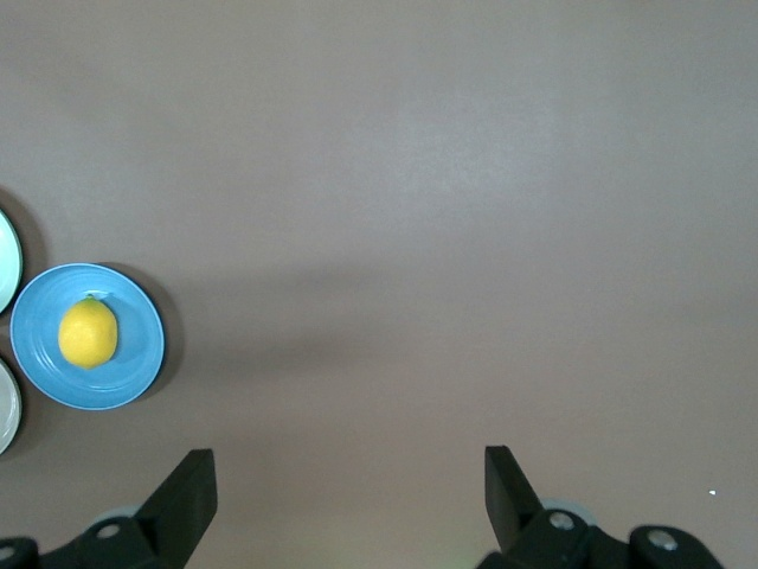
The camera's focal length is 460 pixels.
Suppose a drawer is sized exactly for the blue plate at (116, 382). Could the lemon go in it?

Yes

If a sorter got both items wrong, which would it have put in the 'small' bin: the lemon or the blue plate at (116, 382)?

The blue plate

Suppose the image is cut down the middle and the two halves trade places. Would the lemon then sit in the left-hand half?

No

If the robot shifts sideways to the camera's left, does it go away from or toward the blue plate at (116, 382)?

Toward

